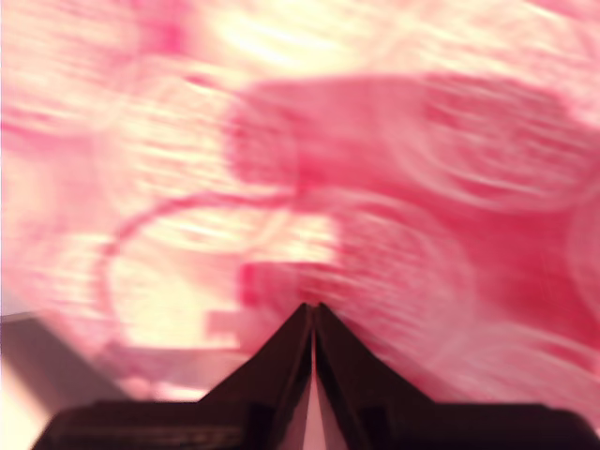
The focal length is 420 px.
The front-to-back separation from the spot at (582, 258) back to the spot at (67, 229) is 3.5 cm.
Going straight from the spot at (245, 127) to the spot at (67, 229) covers 7.0 cm.
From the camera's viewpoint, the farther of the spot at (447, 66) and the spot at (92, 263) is the spot at (92, 263).
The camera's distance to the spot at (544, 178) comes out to 10.8 cm.
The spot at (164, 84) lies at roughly 12.9 cm from the camera.
